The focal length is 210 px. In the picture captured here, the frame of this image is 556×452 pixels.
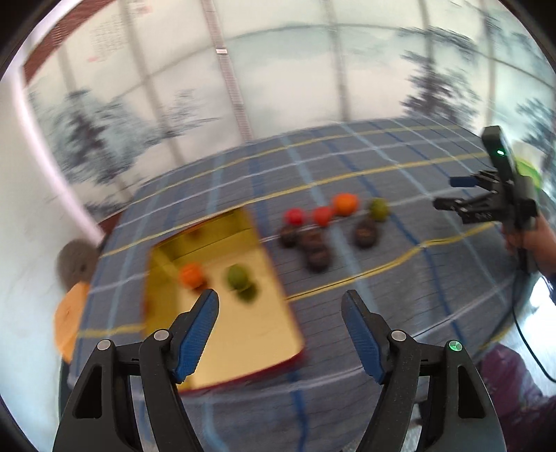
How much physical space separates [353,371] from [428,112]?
48.22 inches

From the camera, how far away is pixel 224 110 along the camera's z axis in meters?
0.859

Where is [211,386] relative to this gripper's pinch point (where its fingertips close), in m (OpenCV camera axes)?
(-0.062, 0.104, 0.023)

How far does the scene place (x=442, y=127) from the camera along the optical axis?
1.793 ft

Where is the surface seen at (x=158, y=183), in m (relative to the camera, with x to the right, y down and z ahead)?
(-0.397, -0.170, 0.613)

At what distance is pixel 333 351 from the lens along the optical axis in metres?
0.200

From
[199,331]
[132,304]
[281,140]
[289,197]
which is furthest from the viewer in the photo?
[281,140]

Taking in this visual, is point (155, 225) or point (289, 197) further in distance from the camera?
point (155, 225)

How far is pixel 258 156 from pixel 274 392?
1.765 feet

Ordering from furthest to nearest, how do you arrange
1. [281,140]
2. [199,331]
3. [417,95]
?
[417,95]
[281,140]
[199,331]

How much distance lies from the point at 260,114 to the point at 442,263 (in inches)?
36.67

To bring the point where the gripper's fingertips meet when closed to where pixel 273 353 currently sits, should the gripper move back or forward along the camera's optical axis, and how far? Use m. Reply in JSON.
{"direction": "forward", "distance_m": 0.082}

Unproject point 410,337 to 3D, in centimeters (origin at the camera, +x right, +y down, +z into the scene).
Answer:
(5.3, 4.1, 6.7)

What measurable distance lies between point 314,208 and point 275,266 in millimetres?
131

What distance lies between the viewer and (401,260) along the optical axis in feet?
0.836

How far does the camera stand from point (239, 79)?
2.421ft

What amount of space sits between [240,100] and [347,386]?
3.353 ft

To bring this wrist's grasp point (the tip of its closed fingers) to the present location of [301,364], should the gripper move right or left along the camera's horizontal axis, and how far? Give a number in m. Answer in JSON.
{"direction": "right", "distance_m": 0.024}

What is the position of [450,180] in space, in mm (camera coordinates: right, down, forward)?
(299, -95, 275)

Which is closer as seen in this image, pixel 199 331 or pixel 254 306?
pixel 199 331

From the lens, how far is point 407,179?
0.370m

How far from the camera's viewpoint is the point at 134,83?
2.431ft

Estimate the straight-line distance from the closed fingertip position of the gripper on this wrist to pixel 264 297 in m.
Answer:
0.143

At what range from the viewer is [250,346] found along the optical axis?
0.733ft

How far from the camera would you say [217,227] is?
33.4 cm

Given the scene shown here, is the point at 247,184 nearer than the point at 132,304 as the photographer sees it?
No

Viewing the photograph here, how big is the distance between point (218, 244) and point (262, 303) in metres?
0.141
